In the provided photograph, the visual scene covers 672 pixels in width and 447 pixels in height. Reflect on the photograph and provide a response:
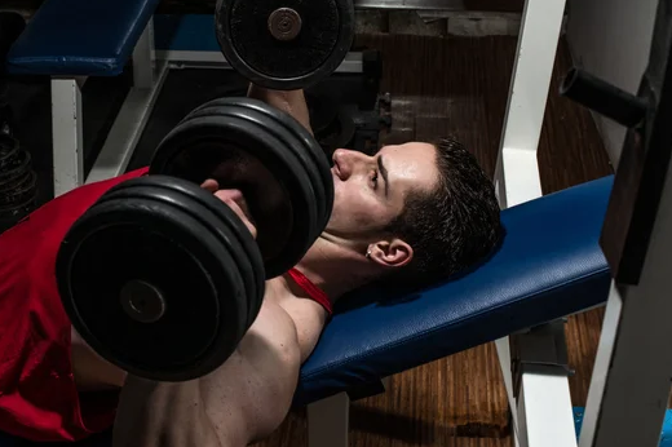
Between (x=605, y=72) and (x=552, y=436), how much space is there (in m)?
2.02

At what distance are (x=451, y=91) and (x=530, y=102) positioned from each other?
4.77 ft

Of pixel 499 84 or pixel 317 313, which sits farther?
pixel 499 84

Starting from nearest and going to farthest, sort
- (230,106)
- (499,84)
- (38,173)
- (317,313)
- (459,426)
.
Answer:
(230,106) → (317,313) → (459,426) → (38,173) → (499,84)

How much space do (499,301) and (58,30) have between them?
1.49 m

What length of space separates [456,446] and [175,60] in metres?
2.06

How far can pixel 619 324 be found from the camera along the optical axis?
81cm

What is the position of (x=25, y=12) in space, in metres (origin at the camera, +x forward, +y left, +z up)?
(3.91, 1.36, 0.92)

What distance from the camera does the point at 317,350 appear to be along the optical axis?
1.52 m

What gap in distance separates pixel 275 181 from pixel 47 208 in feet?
2.30

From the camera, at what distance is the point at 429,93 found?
3472mm

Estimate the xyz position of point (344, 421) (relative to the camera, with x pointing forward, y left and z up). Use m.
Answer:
(1.74, -0.02, -0.39)

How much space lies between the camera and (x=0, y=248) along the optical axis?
1.54 metres

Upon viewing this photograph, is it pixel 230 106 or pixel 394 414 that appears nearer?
pixel 230 106

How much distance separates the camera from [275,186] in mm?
1043

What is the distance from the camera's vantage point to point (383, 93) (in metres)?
3.41

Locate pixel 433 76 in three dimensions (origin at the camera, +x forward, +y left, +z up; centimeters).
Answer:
(358, -39, 59)

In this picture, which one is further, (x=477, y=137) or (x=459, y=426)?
(x=477, y=137)

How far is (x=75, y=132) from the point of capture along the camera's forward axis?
7.87 ft

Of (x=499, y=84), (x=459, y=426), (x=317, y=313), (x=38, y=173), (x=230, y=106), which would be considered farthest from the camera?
(x=499, y=84)

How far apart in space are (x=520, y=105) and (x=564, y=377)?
0.71 m

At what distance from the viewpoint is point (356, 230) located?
1554mm

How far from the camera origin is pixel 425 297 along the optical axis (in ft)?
5.08
